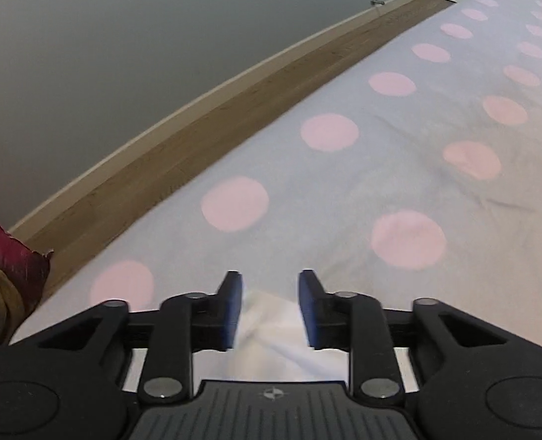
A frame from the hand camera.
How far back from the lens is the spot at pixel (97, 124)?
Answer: 1048 millimetres.
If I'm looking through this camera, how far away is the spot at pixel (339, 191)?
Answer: 383 millimetres.
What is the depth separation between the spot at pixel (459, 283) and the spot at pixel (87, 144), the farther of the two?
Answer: 764 millimetres.
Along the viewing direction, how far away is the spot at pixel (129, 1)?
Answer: 890 millimetres.
